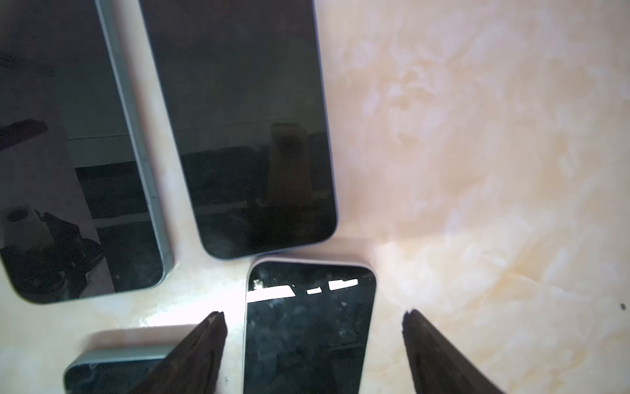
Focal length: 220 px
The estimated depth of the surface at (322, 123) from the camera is 105 mm.
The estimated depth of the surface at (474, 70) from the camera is 118 mm.
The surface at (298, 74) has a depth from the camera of 100 mm.
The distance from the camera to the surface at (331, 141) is 116 mm.
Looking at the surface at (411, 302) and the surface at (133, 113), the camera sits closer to the surface at (133, 113).
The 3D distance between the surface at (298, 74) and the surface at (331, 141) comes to 34 mm.
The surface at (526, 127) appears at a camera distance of 127 mm.
